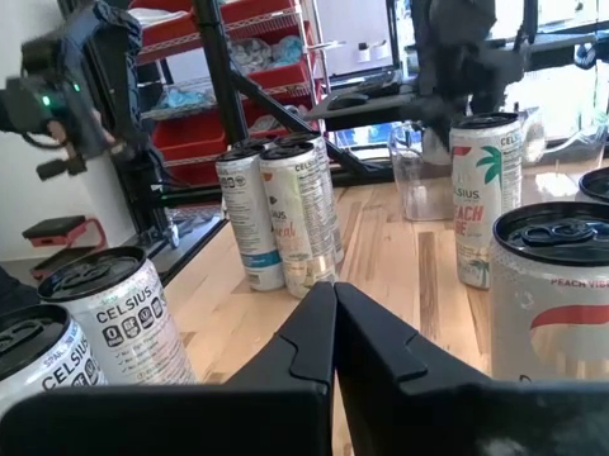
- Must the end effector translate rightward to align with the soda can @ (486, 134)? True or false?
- true
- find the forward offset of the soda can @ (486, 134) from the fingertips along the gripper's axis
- about 10 in
